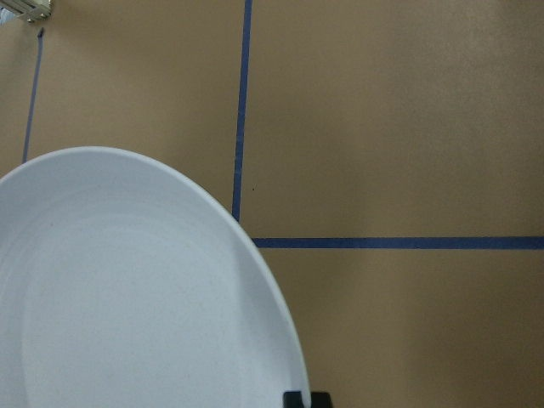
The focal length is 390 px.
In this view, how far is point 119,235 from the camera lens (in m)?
0.197

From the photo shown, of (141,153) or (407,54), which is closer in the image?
(407,54)

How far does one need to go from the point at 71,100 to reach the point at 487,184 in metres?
0.566

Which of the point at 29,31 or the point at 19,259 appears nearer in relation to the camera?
the point at 19,259

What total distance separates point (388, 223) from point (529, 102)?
0.149 meters

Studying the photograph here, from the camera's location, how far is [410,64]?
368mm

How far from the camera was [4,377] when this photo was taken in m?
0.213

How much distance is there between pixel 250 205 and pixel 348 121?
13.4 centimetres

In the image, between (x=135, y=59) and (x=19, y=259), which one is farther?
(x=135, y=59)

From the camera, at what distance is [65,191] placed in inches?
7.73

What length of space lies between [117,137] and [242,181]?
21.4 cm

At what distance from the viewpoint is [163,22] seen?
1.736 ft

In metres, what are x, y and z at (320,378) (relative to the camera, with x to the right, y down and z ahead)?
(0.044, 0.161, 0.359)

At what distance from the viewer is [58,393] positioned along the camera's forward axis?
0.208 metres

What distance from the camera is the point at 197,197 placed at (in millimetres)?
177

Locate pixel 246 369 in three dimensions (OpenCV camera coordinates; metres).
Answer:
(-0.012, 0.077, 0.181)

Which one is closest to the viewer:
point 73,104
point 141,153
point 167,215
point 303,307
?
point 167,215

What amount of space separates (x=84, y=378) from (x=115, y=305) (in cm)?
4.4

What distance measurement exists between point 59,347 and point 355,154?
28.5 cm

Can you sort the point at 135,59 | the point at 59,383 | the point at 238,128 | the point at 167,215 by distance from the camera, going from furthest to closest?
the point at 135,59
the point at 238,128
the point at 59,383
the point at 167,215

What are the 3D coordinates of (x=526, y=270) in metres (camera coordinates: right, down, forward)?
(0.195, 0.052, 0.301)

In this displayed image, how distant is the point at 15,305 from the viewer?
0.214 meters

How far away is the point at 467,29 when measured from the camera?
1.149 feet
